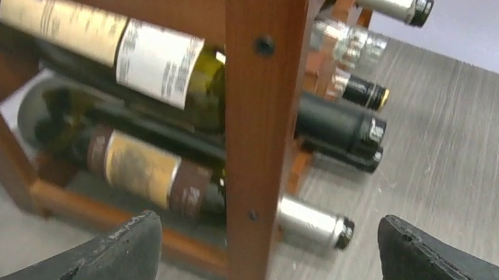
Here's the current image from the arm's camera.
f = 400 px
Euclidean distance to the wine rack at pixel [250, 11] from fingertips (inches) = 3.0
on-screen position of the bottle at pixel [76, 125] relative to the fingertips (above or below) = above
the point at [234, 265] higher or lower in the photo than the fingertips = lower
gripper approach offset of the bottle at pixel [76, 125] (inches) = 6.3
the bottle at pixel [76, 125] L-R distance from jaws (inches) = left 6.4
